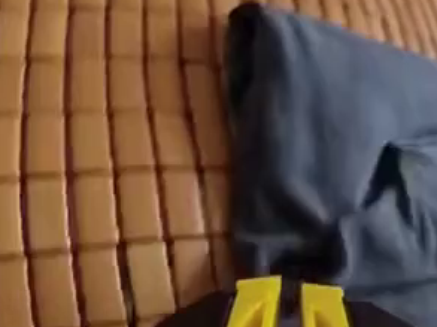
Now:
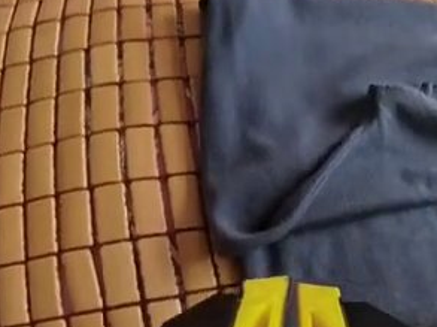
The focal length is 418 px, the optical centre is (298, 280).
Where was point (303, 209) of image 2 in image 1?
out of view
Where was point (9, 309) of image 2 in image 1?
out of view
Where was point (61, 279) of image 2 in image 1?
out of view
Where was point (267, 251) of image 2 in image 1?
out of view
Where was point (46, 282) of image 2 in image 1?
out of view
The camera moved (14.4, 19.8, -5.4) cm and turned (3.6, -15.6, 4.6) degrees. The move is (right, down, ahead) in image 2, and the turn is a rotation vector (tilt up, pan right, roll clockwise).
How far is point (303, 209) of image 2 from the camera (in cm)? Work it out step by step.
Match in image 1: out of view, so can't triangulate
Depth ≈ 30.8 cm
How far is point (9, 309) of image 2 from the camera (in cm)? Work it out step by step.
Match in image 1: out of view, so can't triangulate
Depth ≈ 25.4 cm
